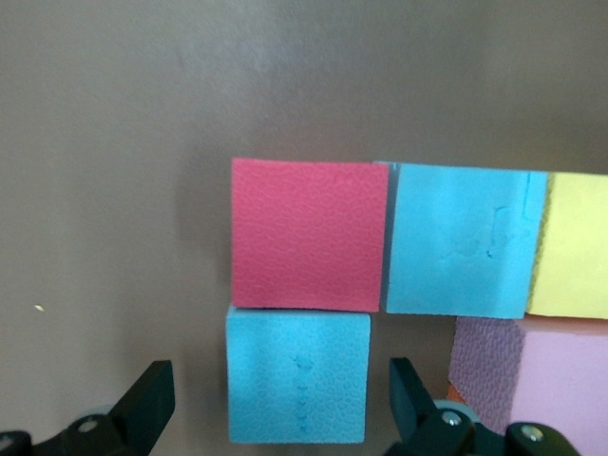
What's the distance to the light blue block @ [297, 375] from the camera position, in inches?
=> ~6.0 in.
Compute the depth difference, the spot at pixel [140, 110] minus the spot at pixel [354, 304]. Report lengths in inches.
=> ~1.7 in.
the depth at the red block @ [310, 237], in inches?
=> ~5.6 in.
